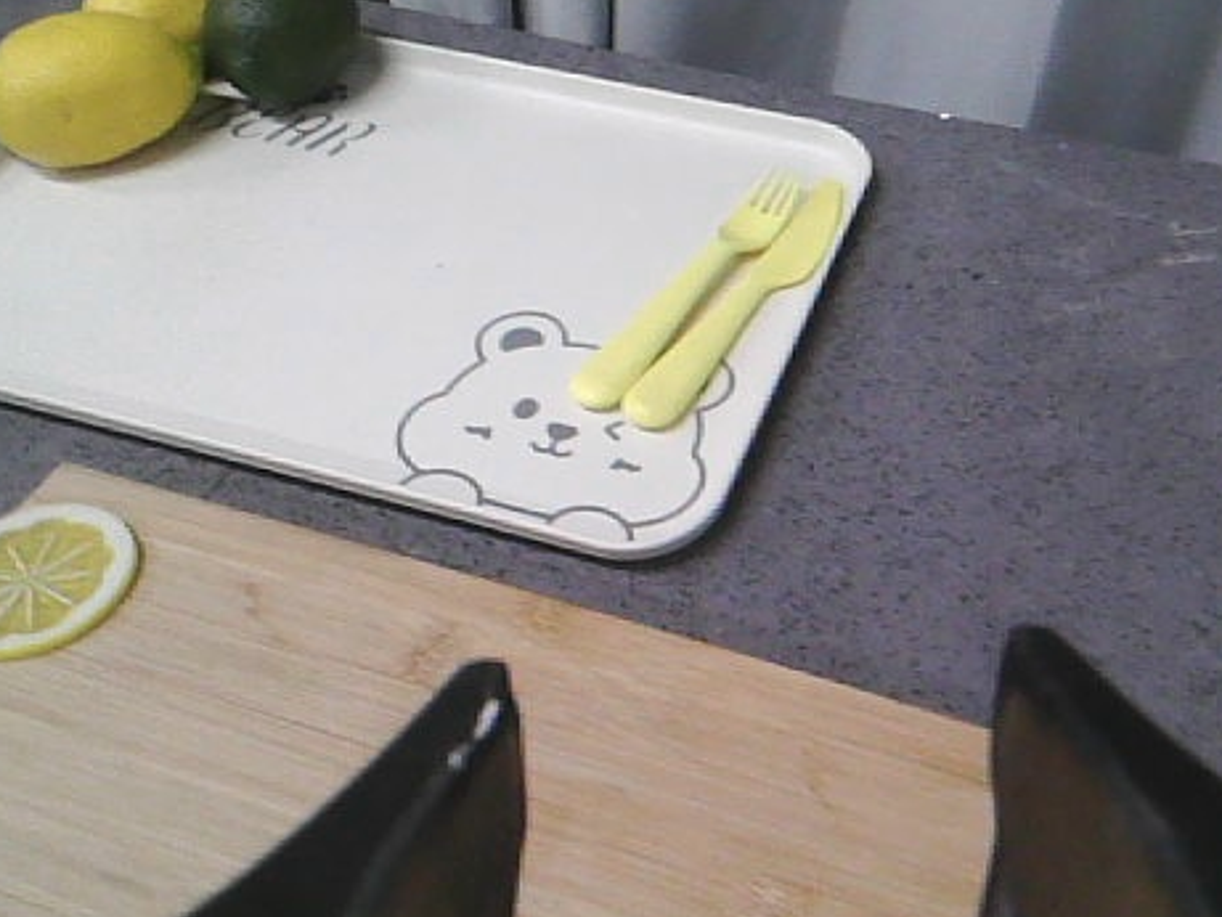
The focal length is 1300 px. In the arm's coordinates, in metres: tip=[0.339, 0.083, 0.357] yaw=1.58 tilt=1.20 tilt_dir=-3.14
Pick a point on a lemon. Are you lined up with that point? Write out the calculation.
Lemon: pixel (41, 573)
Spot straight below the gripper: below the image
Error right in the image ≈ -0.219 m
Error up in the image ≈ 0.195 m
Image right, in the arm's axes = (cos(yaw), sin(yaw)) = (cos(1.58), sin(1.58)) = (-0.009, 1.000)
Image up, in the arm's axes = (-sin(yaw), cos(yaw)) = (-1.000, -0.009)
Move = error right × image right + error up × image up = -0.219 × (-0.009, 1.000) + 0.195 × (-1.000, -0.009) = (-0.193, -0.221) m
Target = tip + move = (0.339, 0.083) + (-0.193, -0.221) = (0.146, -0.138) m
Length of the move = √((-0.193)² + (-0.221)²) = 0.293 m
Lined up (within 0.02 m)? 0.293 ≥ 0.02, so no
